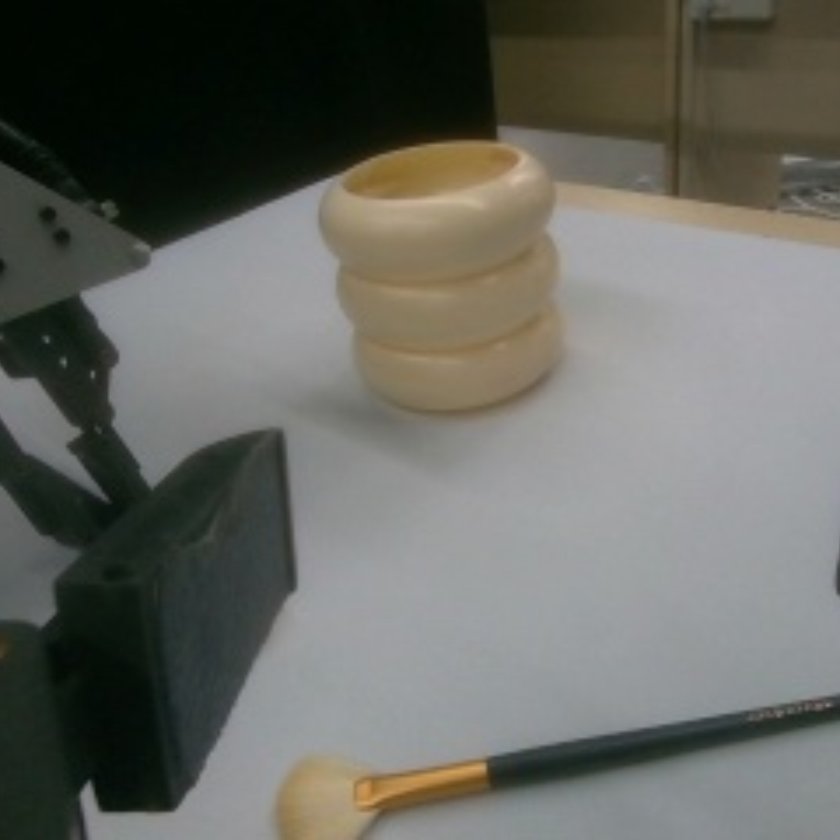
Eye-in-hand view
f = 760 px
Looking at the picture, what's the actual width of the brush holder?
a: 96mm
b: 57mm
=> a
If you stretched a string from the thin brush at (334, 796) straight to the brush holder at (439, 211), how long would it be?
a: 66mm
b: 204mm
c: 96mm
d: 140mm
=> b
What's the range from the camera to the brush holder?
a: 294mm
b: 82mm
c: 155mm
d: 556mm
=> a
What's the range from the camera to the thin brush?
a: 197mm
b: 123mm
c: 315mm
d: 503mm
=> a
